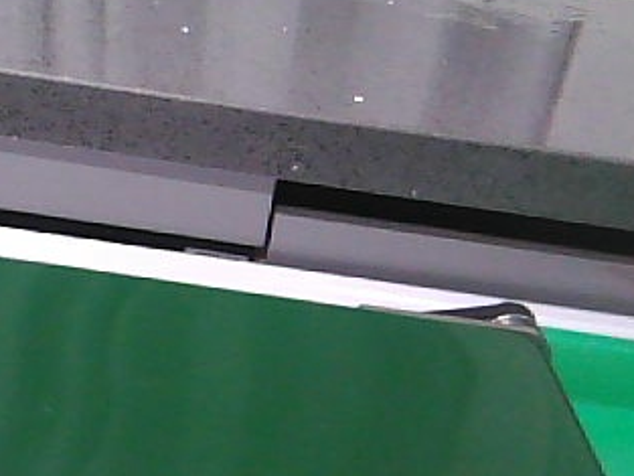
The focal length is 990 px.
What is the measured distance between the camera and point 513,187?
1.917 feet

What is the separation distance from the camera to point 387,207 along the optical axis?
0.611 m

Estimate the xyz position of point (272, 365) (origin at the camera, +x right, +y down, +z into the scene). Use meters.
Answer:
(-0.016, 0.046, 0.360)

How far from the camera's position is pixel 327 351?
377 millimetres

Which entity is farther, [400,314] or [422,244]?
[422,244]

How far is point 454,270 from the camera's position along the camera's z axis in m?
0.623

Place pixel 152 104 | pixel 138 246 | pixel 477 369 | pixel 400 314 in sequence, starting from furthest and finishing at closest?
pixel 138 246 → pixel 152 104 → pixel 400 314 → pixel 477 369

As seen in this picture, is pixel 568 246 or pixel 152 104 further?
pixel 568 246

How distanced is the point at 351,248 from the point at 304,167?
6.7 cm

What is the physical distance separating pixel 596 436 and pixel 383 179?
0.181m

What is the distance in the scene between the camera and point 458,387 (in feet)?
1.217

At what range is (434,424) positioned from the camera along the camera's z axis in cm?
34.6

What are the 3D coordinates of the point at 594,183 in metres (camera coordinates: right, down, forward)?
(0.152, -0.029, 0.585)

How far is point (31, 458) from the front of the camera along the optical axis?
285 mm

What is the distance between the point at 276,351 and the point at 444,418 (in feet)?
0.213

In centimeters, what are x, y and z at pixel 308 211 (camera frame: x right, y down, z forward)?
(-0.5, -1.6, 60.9)

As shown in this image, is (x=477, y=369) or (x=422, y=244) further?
(x=422, y=244)

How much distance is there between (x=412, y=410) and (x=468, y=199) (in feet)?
0.832

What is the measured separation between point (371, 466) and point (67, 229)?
33.8cm

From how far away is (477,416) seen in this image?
35.6cm

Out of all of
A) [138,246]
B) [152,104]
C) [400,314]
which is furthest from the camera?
[138,246]

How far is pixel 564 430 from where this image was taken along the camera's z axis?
1.176 ft

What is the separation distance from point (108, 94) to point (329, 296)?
0.171 m
